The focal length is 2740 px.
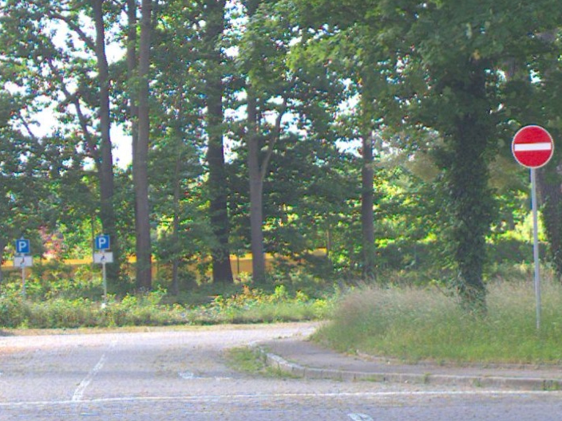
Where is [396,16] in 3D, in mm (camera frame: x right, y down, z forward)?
(1892, -3178, 45227)

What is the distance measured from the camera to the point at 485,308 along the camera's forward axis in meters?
44.0

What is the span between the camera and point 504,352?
39.0 meters

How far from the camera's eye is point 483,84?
4371 cm

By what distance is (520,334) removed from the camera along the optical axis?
39.3 m

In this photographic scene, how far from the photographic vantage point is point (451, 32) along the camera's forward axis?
40812 millimetres

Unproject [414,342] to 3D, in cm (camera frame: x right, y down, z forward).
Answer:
(210, 206, 4303)

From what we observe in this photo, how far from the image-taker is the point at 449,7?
42805 mm

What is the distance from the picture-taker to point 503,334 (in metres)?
40.3

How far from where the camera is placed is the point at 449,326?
42698 mm

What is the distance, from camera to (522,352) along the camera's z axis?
1519 inches
